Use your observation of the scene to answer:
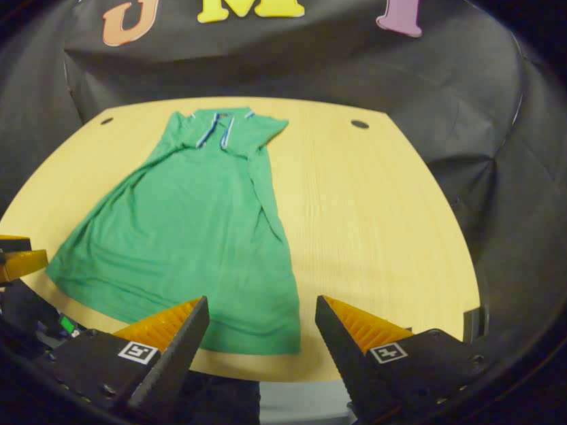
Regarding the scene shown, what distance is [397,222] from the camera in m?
0.318

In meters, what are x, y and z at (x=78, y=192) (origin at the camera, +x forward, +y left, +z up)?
(0.287, 0.406, 0.043)

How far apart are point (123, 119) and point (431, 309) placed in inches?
36.51

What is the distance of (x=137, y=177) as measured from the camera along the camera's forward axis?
312 millimetres

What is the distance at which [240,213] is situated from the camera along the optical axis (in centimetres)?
29.7

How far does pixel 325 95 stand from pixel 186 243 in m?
0.662

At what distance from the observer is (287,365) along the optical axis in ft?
0.568

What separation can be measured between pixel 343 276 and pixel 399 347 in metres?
0.186

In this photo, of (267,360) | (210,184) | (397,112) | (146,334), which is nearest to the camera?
(146,334)

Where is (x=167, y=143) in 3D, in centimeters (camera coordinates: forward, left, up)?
(39.1, 24.2, 16.6)

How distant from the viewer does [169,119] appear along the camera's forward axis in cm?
46.6

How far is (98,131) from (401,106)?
100.4 cm

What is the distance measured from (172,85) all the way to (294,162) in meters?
0.638

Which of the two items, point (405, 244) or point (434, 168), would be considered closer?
point (405, 244)

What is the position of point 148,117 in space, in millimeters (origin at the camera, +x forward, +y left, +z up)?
(507, 400, 325)

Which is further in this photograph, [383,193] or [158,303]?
[383,193]

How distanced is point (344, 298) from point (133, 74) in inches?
39.88

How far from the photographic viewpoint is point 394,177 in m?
0.395

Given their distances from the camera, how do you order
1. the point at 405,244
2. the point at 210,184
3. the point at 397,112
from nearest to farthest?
the point at 405,244 → the point at 210,184 → the point at 397,112

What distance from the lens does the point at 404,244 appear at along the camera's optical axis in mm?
289

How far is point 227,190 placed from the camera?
0.325 meters

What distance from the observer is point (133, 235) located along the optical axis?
24.7 cm

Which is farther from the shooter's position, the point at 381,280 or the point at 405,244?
the point at 405,244
